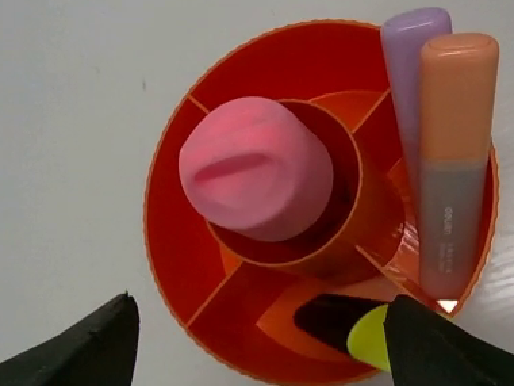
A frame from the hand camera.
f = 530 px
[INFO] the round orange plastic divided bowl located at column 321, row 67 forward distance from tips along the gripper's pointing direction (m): 0.13
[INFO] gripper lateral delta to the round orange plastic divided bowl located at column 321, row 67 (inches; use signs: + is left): -1
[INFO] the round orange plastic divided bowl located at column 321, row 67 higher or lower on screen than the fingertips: higher
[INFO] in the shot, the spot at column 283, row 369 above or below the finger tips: below
